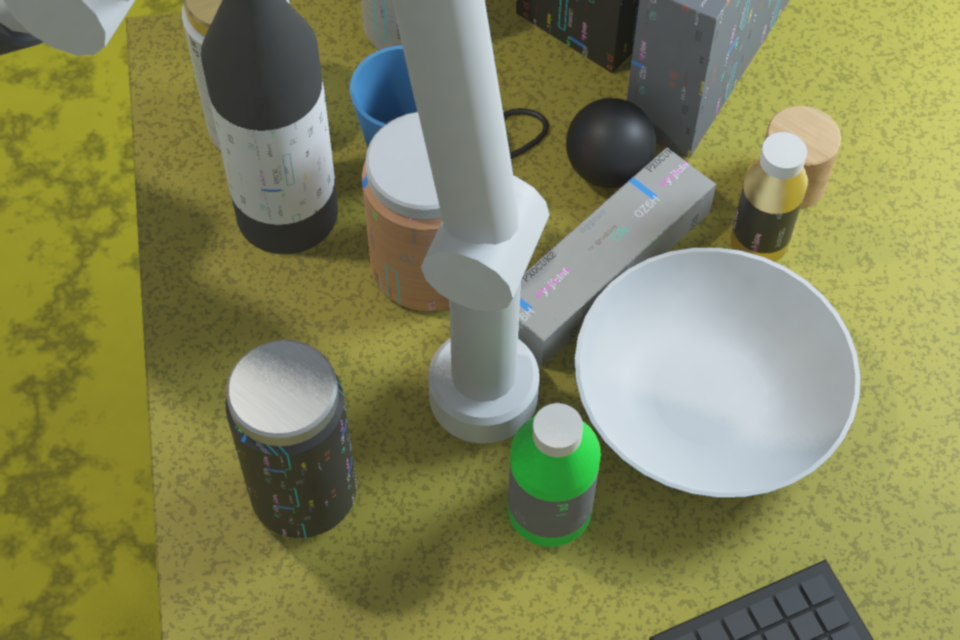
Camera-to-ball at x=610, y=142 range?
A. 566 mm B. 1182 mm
B
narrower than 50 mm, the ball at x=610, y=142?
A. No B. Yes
A
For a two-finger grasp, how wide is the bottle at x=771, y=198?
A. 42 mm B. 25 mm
A
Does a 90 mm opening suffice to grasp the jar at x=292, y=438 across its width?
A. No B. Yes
B
